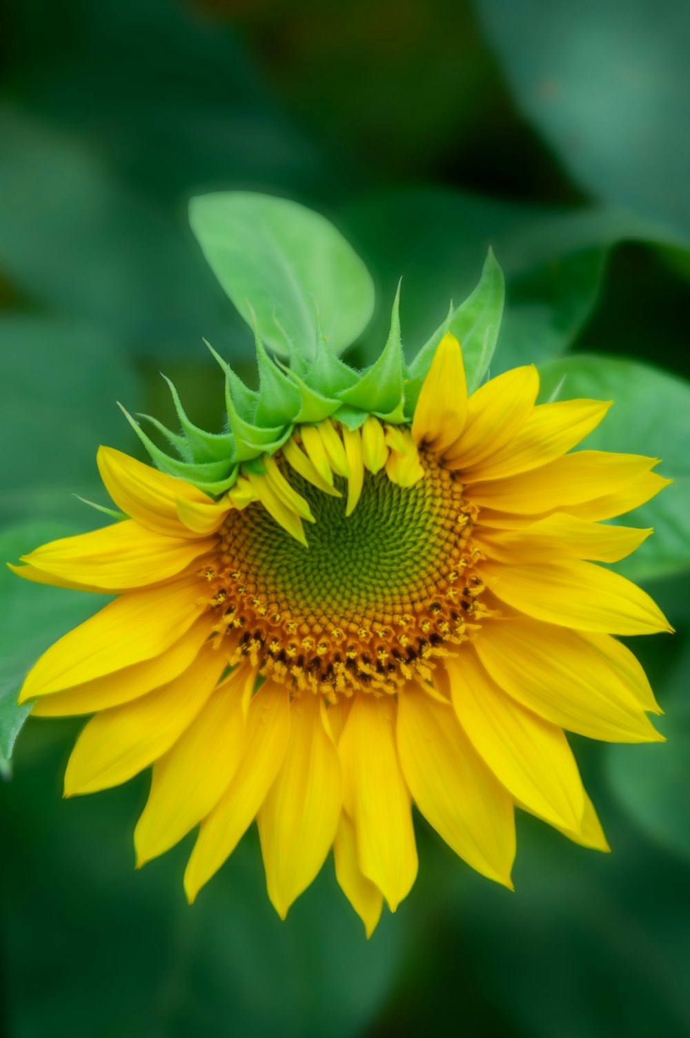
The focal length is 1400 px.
How wide does the flower disc florets measure? Spell it out. -> seven centimetres
Would you say the sunflower head is wider than 20 centimetres? Reply YES or NO. -> NO
Could you tell me whether the green leaf at pixel [285, 268] would fit into a gap 7 centimetres wide? Reply YES or NO. -> YES
